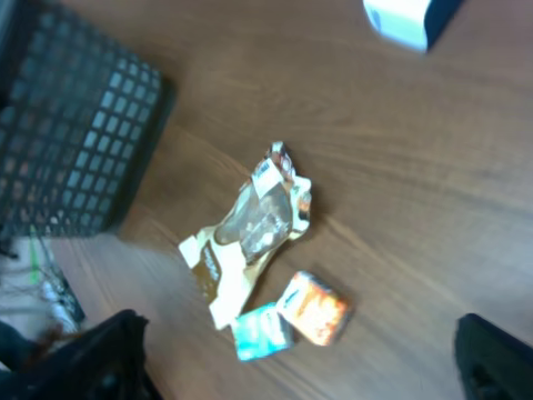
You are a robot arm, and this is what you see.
Input: What's the along-axis gap between the gripper tips and the orange packet at column 318, row 306? Measure in cm. Round it. Answer in JSON.
Output: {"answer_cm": 24}
